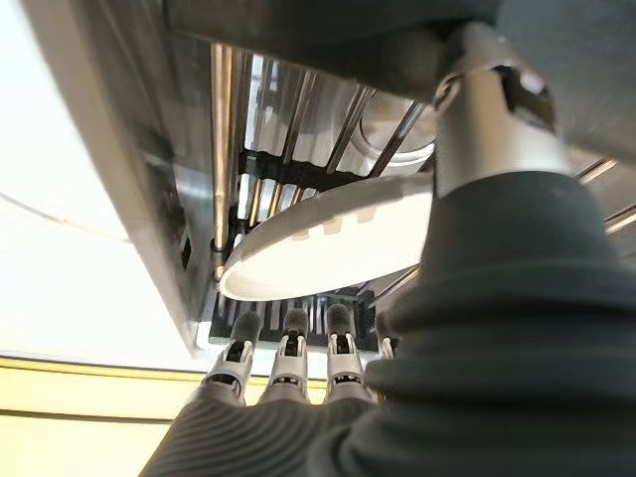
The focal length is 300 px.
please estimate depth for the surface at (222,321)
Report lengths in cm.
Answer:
32.6 cm
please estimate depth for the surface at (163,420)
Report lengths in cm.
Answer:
41.8 cm
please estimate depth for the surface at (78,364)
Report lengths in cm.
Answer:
41.6 cm
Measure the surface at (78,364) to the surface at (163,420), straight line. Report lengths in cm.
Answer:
13.9 cm
